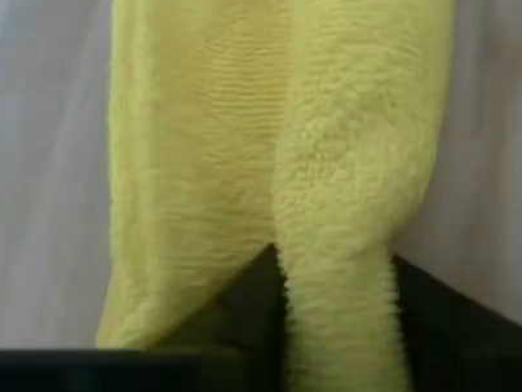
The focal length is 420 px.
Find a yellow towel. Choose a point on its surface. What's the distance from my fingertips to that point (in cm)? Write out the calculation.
Where the fingertips would meet: pixel (326, 264), depth ~ 11.0 cm
Yellow towel: pixel (337, 246), depth ~ 8.4 cm
Ahead = object depth - fingertip depth = 8.4 - 11.0 = -2.6 cm
Right of the fingertips ~ 0.0 cm
Down from the fingertips ~ -0.8 cm
Distance = sqrt(ahead**2 + right**2 + down**2) = sqrt((-2.6)**2 + 0.0**2 + (-0.8)**2) = 2.7 cm
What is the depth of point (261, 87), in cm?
10.3
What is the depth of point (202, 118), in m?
0.103
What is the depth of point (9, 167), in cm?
14.6
